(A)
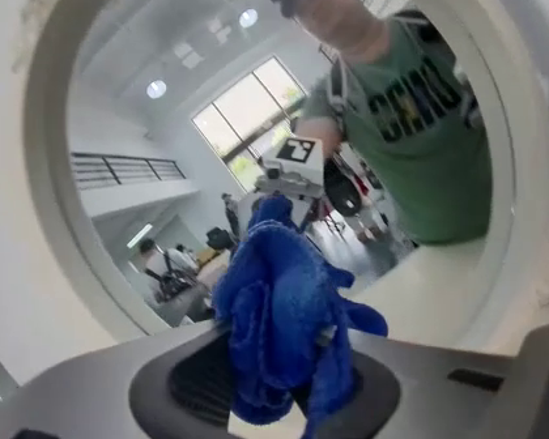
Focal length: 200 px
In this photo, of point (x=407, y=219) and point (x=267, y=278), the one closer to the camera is point (x=267, y=278).
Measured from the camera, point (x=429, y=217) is 0.520 metres away.
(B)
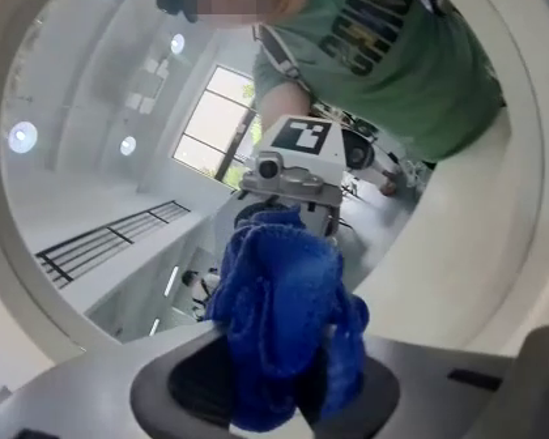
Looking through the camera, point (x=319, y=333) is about 0.077 metres away.
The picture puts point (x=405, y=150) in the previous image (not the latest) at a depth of 0.471 metres.
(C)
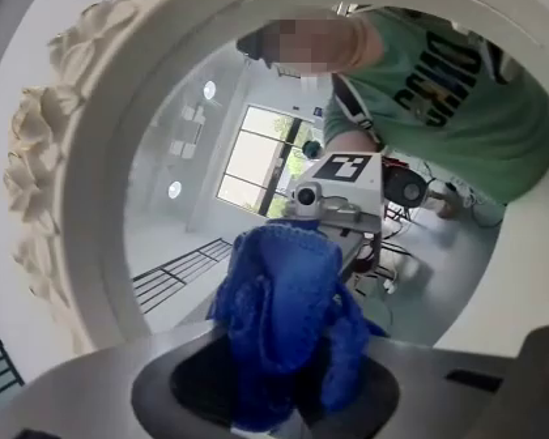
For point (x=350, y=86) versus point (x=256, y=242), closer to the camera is point (x=256, y=242).
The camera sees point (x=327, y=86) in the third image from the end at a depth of 0.530 metres.
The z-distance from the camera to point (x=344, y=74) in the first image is 0.475 metres.
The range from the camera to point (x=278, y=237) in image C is 0.101 metres.
